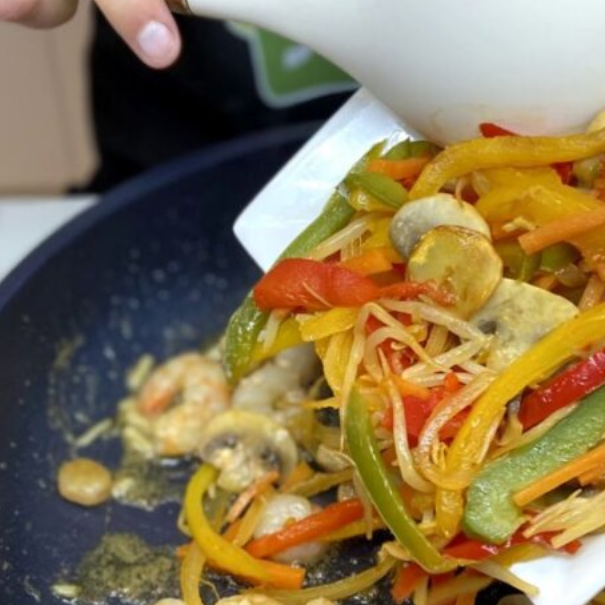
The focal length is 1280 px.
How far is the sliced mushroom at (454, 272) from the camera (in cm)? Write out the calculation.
Edge pixels: (419, 240), (494, 291)
Physical size ≈ 2.1 cm
Size in the image = √((494 − 419)² + (291 − 240)²) = 91 px
Distance = focal length × physical size ÷ size in the image = 1280 × 2.1 ÷ 91 = 29.5 cm
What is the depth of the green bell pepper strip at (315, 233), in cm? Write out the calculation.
Edge pixels: (388, 141), (227, 380)
Physical size ≈ 7.4 cm
Size in the image = √((388 − 227)² + (380 − 141)²) = 288 px
Distance = focal length × physical size ÷ size in the image = 1280 × 7.4 ÷ 288 = 32.9 cm
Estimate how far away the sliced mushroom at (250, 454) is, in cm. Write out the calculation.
Edge pixels: (199, 449), (299, 449)
Physical size ≈ 2.7 cm
Size in the image = 299 − 199 = 100 px
Distance = focal length × physical size ÷ size in the image = 1280 × 2.7 ÷ 100 = 34.6 cm
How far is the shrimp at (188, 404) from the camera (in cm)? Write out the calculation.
Edge pixels: (183, 353), (182, 456)
Physical size ≈ 3.0 cm
Size in the image = √((183 − 182)² + (456 − 353)²) = 103 px
Distance = focal length × physical size ÷ size in the image = 1280 × 3.0 ÷ 103 = 37.3 cm
